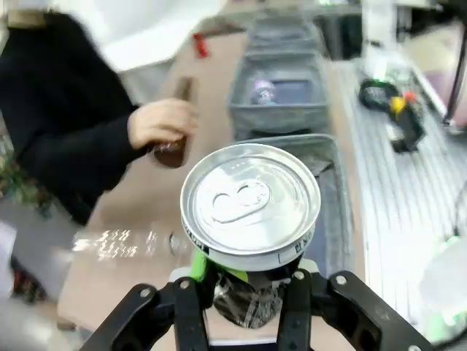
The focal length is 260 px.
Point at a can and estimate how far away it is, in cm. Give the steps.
Location: (250, 197)
Edge pixels: (231, 268), (265, 144)
Size in pixels = sqrt((265 - 231)^2 + (268 - 144)^2) = 129 px
Actual size ≈ 5.6 cm
Distance = focal length * actual size / size in pixels = 260 * 5.6 / 129 = 11.3 cm
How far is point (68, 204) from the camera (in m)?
1.36
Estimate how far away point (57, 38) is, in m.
0.48
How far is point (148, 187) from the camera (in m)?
0.60
